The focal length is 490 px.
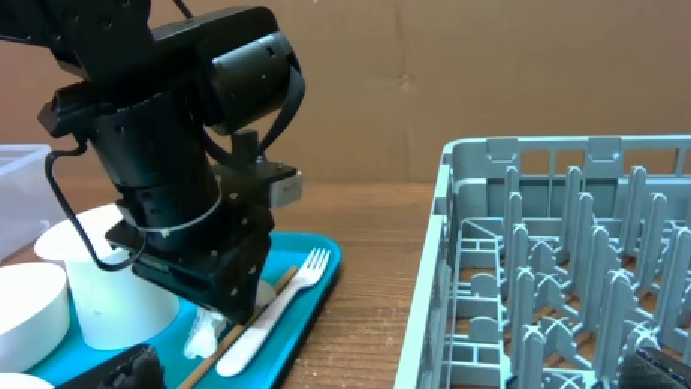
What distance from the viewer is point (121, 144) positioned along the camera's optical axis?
273mm

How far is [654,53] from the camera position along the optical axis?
0.491 m

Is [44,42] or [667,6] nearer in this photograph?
[44,42]

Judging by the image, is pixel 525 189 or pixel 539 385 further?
pixel 525 189

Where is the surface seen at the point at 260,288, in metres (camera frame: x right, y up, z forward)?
(-0.071, -0.081, 0.427)

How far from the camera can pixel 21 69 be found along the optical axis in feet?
2.541

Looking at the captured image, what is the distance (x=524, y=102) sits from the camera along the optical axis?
55.5 centimetres

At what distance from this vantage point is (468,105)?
0.576m

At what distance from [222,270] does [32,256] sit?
1.252 ft

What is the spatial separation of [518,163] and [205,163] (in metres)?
0.286

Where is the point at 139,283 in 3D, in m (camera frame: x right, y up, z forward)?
(-0.160, -0.070, 0.396)

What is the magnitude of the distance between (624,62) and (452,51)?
19.0cm

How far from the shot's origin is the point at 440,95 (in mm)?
582

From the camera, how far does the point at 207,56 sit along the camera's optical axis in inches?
11.17

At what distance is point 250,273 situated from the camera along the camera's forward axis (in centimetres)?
35.3

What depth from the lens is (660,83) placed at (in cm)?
50.1

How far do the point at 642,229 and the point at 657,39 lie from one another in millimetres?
225

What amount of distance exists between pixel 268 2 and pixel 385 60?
0.517 ft

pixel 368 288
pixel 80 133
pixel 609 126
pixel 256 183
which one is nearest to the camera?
pixel 80 133

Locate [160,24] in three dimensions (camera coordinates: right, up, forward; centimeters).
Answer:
(-23.8, 22.1, 65.3)

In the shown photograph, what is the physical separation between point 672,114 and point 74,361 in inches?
24.69

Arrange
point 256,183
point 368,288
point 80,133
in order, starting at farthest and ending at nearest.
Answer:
point 368,288
point 256,183
point 80,133

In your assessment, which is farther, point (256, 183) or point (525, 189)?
point (525, 189)
